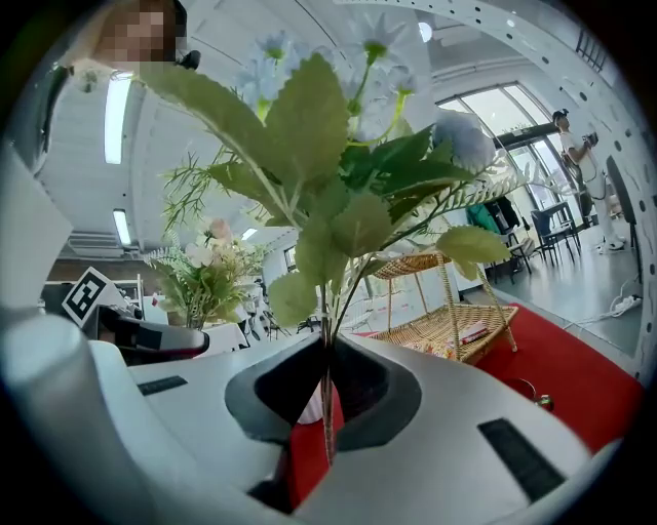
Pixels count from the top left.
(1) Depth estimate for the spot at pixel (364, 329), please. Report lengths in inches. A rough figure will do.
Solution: Depth: 67 inches.
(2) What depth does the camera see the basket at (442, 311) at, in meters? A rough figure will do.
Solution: Around 0.37 meters.
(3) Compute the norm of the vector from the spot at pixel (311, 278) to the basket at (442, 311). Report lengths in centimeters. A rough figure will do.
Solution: About 45 centimeters.
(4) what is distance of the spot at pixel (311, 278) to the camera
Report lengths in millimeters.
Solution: About 92 millimeters.
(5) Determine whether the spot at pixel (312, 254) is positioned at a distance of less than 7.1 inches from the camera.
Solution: Yep.
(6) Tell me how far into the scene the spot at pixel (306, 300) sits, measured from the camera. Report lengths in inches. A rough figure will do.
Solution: I'd say 4 inches.
